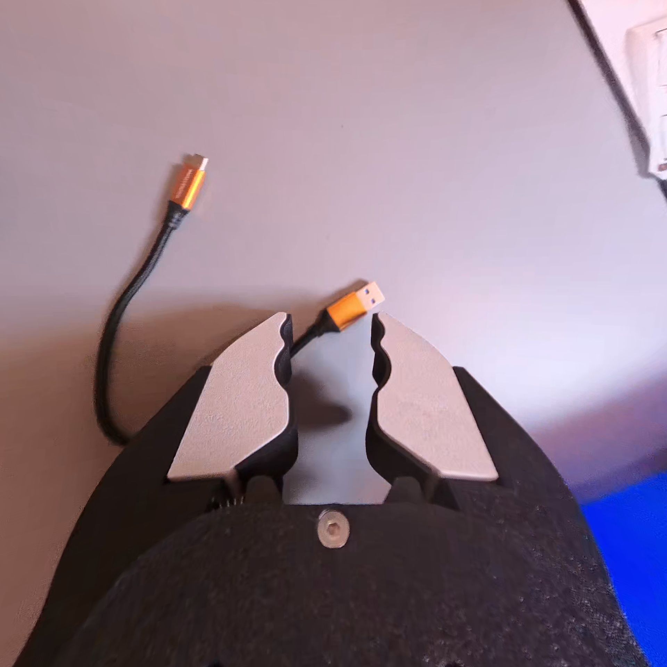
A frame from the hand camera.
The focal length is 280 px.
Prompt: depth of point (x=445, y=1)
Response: Roughly 154 millimeters

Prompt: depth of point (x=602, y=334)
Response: Roughly 163 millimeters

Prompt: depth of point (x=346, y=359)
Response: Roughly 154 millimeters

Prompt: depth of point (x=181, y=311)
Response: Roughly 148 millimeters

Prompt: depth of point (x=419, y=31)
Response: Roughly 153 millimeters

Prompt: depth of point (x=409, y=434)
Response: Roughly 71 millimeters

